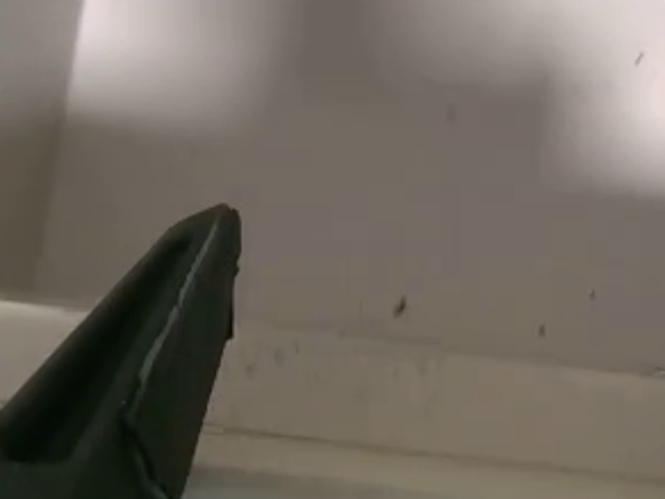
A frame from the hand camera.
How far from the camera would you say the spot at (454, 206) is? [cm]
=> 28 cm
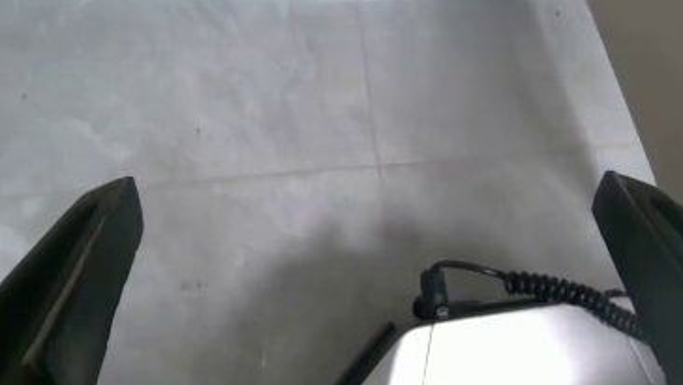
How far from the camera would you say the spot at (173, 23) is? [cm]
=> 82 cm
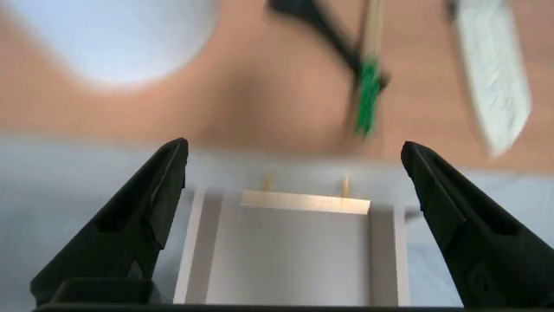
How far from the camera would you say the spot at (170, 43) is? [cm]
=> 22 cm
